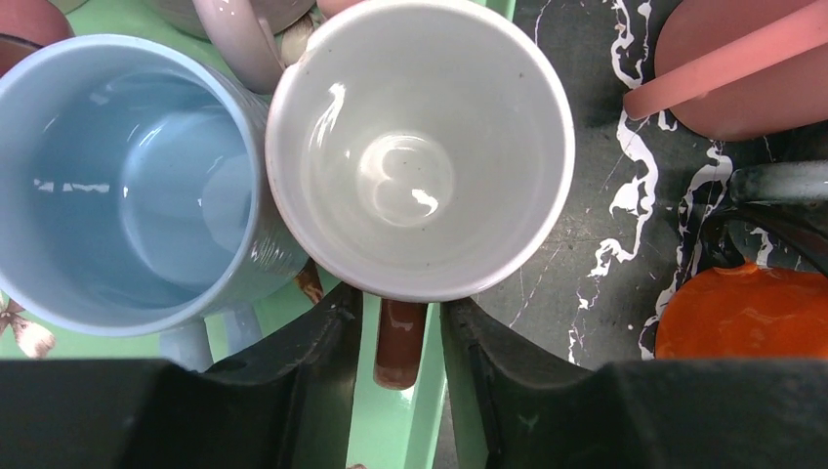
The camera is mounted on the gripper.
Question: Scanning the gripper left-to-right across the camera view, does it line up with the handle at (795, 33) before or after crossing where it is now? Return JSON.
Answer: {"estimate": "after"}

Question: Would the handle be in the half of this photo touching the neighbouring image if the neighbour went on the right? Return JSON.
Answer: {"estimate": "yes"}

Question: If this image were displayed mirrored, would the pink mug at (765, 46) show up on the right or left half? Return JSON.
Answer: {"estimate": "left"}

